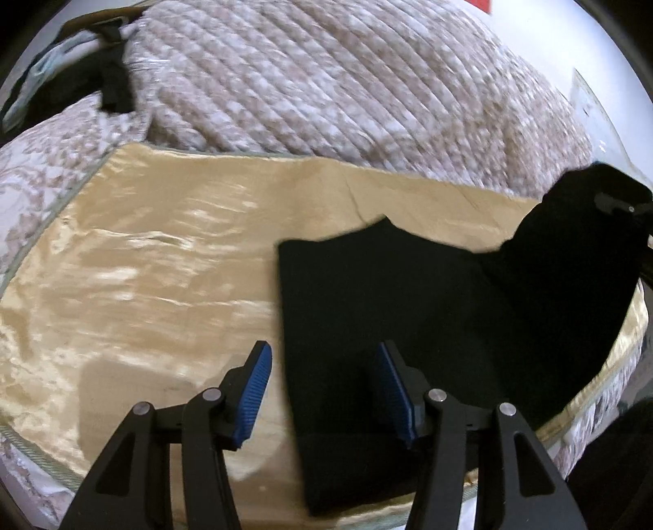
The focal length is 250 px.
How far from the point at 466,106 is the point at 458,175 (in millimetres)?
172

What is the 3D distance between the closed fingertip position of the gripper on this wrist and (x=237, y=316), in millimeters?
66

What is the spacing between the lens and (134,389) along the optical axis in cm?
10.4

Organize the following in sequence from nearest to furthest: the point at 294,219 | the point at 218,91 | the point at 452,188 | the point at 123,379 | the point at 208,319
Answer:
1. the point at 123,379
2. the point at 208,319
3. the point at 294,219
4. the point at 218,91
5. the point at 452,188

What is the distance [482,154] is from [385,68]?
11.48 inches

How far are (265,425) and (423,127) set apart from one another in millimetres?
501

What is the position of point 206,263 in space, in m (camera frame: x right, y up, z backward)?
(-0.097, 0.014, -0.195)

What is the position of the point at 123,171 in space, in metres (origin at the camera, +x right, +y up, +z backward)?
(-0.288, 0.157, -0.254)

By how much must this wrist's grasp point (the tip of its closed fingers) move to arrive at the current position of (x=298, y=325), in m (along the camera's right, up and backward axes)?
(-0.014, 0.007, -0.021)

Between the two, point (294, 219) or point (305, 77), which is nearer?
point (294, 219)

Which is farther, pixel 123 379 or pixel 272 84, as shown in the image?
pixel 272 84

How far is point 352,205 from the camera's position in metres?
0.291

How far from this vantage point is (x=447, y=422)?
0.061 metres

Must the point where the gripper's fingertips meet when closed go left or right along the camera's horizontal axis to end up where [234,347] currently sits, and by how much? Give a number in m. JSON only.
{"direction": "left", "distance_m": 0.054}

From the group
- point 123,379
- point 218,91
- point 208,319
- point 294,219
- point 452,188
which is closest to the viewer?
point 123,379

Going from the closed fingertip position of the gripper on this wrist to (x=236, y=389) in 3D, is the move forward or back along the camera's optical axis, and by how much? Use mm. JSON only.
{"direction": "back", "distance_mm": 51}

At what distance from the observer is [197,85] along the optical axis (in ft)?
0.977

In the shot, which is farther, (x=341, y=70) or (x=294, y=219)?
(x=341, y=70)

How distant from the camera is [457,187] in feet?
1.342

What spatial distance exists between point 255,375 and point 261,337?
0.203 feet

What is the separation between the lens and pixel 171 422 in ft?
0.204

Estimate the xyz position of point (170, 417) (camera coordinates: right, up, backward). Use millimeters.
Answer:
(-52, -47, -65)

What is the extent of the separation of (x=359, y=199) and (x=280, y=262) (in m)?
0.159

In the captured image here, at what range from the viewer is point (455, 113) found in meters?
0.359

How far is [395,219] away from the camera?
0.916ft

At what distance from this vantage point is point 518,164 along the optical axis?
1.454 feet

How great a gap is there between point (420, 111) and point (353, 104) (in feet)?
0.412
